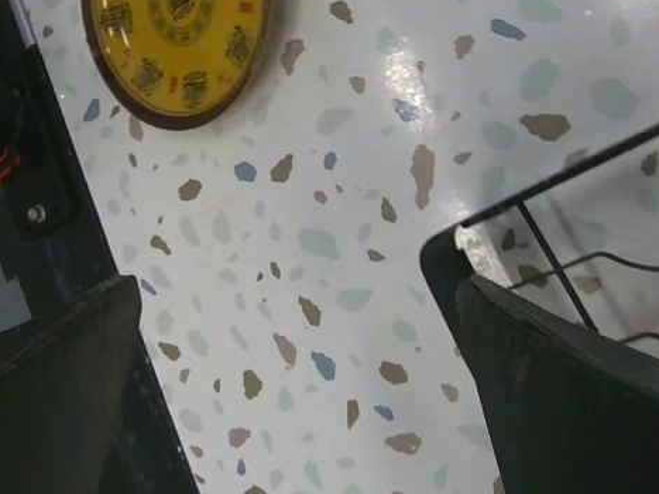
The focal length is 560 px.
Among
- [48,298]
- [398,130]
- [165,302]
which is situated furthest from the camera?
[48,298]

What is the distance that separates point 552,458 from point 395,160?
0.20 m

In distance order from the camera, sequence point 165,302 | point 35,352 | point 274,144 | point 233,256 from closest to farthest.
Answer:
point 35,352 → point 274,144 → point 233,256 → point 165,302

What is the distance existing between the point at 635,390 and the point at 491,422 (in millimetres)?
57

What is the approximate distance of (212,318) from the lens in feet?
1.17

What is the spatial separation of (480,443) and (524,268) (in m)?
0.09

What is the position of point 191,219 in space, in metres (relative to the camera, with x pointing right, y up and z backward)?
(-0.089, 0.018, -0.352)

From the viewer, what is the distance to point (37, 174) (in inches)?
15.75

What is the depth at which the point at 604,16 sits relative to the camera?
0.749 feet

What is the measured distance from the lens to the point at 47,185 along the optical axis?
398 millimetres

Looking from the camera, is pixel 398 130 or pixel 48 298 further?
pixel 48 298

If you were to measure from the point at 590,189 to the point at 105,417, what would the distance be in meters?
0.21

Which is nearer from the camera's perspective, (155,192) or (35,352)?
(35,352)

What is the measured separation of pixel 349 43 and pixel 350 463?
234mm

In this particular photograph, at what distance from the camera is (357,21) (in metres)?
0.28

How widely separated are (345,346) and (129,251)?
0.566ft

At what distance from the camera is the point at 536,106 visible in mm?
246

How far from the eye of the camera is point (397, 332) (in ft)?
0.98

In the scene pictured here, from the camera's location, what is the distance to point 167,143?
35.1 centimetres

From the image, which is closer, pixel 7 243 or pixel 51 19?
pixel 51 19

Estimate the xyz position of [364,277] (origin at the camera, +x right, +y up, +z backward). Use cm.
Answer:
(1.9, -1.6, -30.1)

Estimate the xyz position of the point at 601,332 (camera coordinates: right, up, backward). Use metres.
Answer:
(0.120, -0.037, -0.251)

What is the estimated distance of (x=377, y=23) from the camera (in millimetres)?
273
